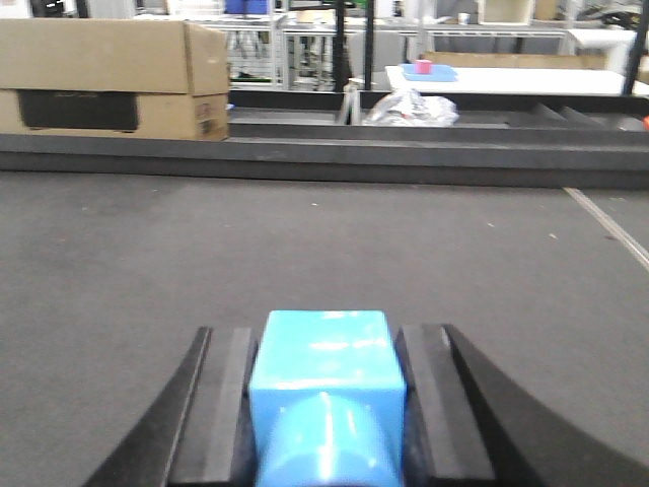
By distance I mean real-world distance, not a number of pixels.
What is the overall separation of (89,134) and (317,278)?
608mm

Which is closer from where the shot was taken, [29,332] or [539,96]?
[29,332]

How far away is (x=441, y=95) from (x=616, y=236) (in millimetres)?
1117

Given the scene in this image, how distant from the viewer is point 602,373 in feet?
1.726

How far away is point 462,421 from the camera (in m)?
0.083

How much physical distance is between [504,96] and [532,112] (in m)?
0.111

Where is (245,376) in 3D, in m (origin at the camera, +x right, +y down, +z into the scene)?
(-0.014, 0.027, 0.093)

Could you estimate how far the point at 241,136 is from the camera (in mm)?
1230

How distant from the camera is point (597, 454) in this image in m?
0.068

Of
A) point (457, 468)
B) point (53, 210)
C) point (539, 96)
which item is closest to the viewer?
point (457, 468)

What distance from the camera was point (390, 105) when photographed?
1636 millimetres

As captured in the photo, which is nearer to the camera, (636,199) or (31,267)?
(31,267)

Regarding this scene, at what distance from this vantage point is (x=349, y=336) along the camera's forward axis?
0.106 meters

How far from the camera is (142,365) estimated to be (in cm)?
53.5

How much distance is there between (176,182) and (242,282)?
0.391 meters

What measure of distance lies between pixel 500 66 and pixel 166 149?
2614 mm

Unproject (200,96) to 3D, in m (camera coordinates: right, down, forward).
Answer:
(-0.244, -0.259, 1.002)

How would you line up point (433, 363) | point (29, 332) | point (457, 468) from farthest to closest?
1. point (29, 332)
2. point (433, 363)
3. point (457, 468)

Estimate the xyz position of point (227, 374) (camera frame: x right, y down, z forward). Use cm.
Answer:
(-1.8, 2.7, 9.3)

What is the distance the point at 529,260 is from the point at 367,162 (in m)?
0.358

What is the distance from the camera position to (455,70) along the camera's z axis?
221.3cm

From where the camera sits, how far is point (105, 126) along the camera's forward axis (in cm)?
99.4

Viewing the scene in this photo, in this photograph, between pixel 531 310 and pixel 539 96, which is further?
pixel 539 96
